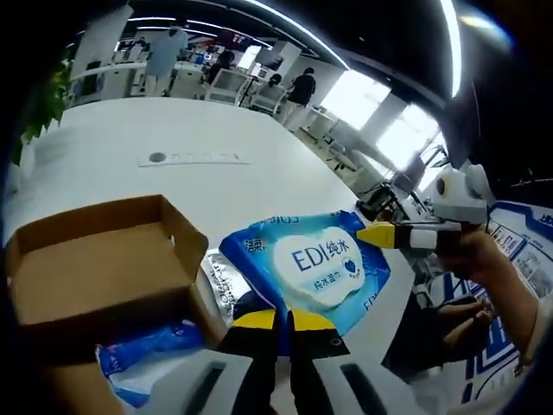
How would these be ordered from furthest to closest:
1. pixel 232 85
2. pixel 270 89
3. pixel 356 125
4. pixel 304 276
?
1. pixel 356 125
2. pixel 270 89
3. pixel 232 85
4. pixel 304 276

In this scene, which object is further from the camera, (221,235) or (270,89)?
(270,89)

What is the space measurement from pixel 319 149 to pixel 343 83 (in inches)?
90.13

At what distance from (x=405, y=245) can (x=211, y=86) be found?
248.9 centimetres

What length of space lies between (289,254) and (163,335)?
0.144 m

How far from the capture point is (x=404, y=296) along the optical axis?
1.417ft

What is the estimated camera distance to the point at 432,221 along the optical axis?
0.596 ft

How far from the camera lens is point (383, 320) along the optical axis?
32.7 cm

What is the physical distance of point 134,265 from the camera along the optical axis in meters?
0.121

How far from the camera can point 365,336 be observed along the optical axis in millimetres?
276

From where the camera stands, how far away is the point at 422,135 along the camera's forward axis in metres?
2.733

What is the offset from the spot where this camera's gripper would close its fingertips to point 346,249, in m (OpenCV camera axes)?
(0.067, -0.026, 0.057)

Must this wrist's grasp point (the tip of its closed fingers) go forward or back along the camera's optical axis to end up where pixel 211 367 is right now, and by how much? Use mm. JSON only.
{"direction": "back", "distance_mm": 78}

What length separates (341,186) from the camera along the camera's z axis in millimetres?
715

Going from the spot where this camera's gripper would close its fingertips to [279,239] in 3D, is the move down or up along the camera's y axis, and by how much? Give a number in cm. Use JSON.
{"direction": "up", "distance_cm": 4.0}

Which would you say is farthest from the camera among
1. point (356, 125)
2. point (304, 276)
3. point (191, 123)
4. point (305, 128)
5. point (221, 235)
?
point (305, 128)

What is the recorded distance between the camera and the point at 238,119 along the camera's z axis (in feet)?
2.250

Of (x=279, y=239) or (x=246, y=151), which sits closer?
(x=279, y=239)

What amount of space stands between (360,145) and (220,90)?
10.445 feet

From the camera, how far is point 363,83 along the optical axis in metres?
3.233

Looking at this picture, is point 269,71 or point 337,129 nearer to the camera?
point 269,71

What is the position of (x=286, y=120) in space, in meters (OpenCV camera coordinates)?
(0.023, -1.948, 2.974)

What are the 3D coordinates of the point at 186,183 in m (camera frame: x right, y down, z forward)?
(-0.192, -0.081, 0.309)

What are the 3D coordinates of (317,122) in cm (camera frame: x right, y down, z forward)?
(79.7, -254.8, 392.0)

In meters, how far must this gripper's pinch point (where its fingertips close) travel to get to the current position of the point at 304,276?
0.024

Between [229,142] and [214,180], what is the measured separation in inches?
8.56

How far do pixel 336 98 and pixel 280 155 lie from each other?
4.652m
